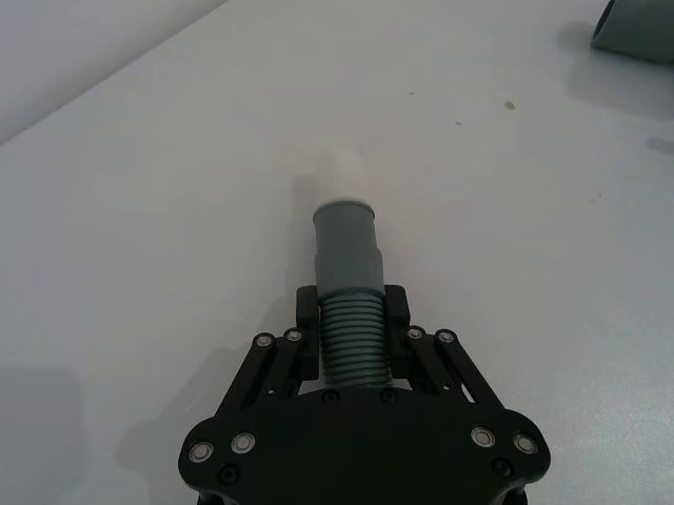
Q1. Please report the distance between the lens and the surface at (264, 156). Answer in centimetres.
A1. 21.7 centimetres

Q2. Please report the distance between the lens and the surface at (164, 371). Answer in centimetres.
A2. 16.8 centimetres

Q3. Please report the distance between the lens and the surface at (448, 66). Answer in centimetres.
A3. 23.5 centimetres

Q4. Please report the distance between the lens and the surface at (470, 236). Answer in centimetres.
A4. 18.8 centimetres

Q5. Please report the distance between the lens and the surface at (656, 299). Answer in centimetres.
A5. 18.1 centimetres

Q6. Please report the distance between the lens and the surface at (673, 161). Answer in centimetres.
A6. 22.1 centimetres

